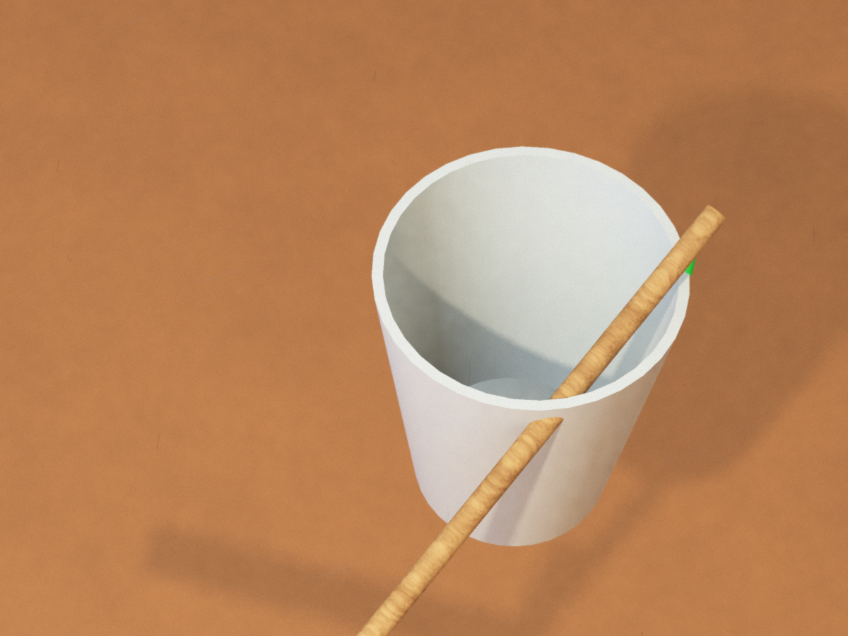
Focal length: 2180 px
how far is it the spot at pixel [36, 95] to the cup at [516, 326]
(Unit: cm)

55.3 cm

How far away from the viewer does the spot at pixel [393, 191] sit in cm?

113.0 cm

what is distance of the spot at pixel [162, 617] to the camera
(Unit: cm)

99.6 cm

